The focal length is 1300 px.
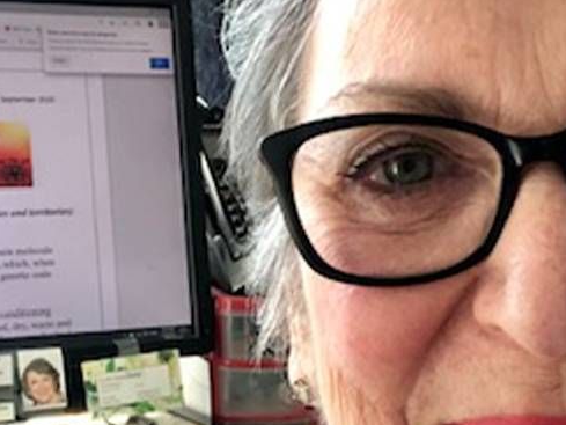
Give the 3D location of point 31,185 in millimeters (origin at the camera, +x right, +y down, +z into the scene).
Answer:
(-259, -27, 1339)

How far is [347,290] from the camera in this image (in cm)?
74

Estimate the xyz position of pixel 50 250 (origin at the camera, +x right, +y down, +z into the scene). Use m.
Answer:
(-0.24, 0.04, 1.35)

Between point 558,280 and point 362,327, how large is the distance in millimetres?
118

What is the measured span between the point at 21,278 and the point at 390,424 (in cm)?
68

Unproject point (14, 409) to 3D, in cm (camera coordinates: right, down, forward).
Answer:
(-28, 20, 133)

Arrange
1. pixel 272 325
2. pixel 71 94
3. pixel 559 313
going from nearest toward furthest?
pixel 559 313, pixel 272 325, pixel 71 94

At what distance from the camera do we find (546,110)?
0.70 meters

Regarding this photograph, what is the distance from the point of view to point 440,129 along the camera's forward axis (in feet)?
2.36

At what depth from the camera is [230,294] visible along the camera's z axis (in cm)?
148

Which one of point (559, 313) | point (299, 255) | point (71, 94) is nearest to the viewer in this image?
point (559, 313)

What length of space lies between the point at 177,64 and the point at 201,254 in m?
0.21

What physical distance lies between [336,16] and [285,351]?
0.93ft

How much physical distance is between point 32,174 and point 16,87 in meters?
0.09

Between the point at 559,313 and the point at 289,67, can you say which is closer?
the point at 559,313

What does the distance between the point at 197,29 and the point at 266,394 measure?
708 mm

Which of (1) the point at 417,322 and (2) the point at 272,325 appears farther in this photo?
(2) the point at 272,325

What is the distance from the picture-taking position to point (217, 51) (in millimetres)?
1945

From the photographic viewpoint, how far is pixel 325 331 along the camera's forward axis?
0.76 metres

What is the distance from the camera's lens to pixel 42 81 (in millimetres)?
1354

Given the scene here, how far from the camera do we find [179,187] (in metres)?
1.42

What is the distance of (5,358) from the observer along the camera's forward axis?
1327 mm

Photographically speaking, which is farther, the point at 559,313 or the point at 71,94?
the point at 71,94
